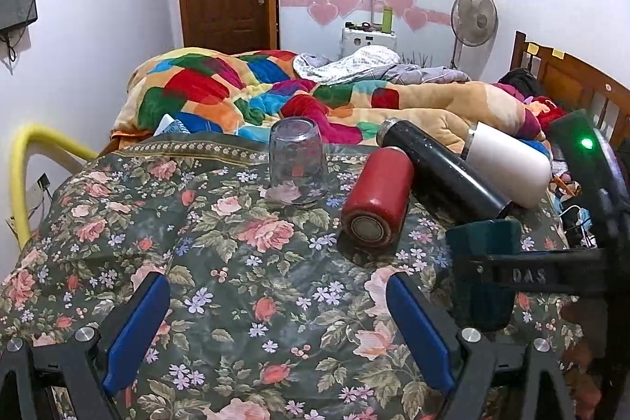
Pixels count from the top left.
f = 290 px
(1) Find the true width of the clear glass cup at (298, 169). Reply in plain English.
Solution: Side to side, the width of the clear glass cup at (298, 169) is about 66 mm.
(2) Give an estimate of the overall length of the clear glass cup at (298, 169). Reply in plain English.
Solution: In the real world, the longest dimension of the clear glass cup at (298, 169) is about 102 mm.
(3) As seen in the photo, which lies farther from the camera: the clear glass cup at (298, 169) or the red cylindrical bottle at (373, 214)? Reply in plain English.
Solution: Between the clear glass cup at (298, 169) and the red cylindrical bottle at (373, 214), the more distant from the lens is the clear glass cup.
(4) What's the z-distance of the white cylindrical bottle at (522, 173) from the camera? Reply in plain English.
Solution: The white cylindrical bottle at (522, 173) is at a depth of 265 mm.
